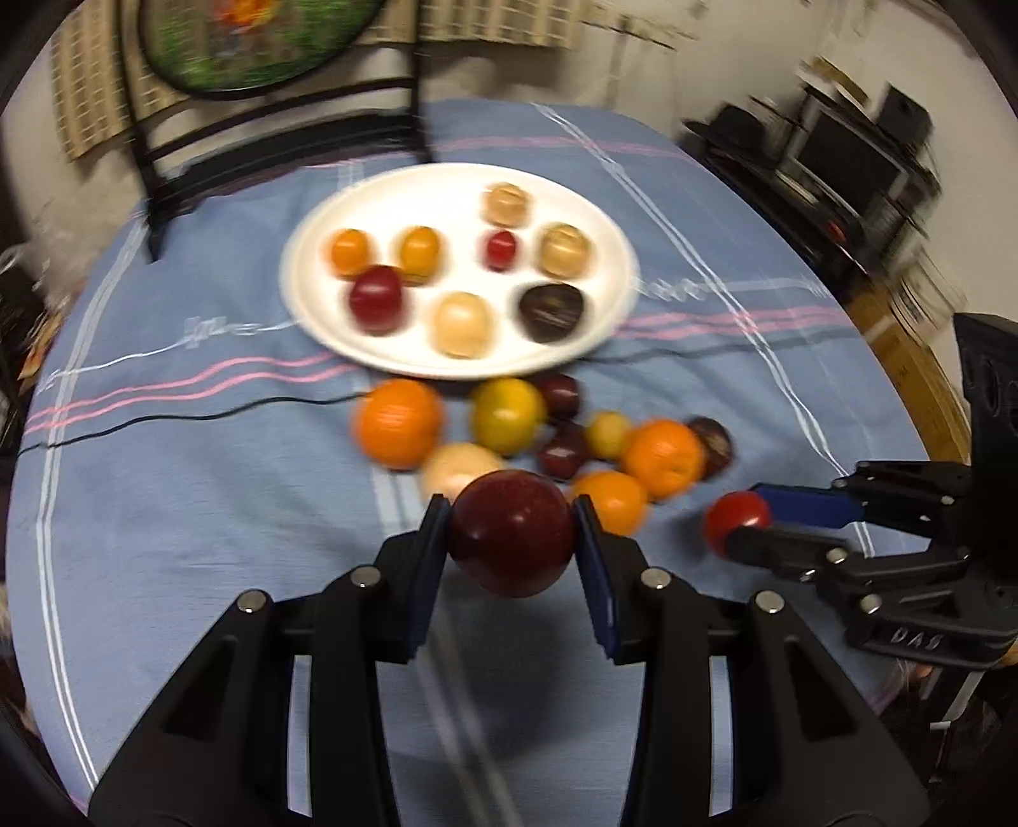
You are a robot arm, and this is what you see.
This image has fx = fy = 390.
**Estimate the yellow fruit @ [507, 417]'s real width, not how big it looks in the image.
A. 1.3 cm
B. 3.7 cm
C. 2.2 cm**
B.

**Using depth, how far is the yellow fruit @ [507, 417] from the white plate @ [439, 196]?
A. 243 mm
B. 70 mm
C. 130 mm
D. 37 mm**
A.

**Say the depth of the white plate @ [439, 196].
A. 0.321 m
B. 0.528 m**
A.

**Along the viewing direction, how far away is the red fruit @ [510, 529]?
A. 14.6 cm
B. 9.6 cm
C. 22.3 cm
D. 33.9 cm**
B.

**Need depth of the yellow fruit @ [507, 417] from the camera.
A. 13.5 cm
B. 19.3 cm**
B.

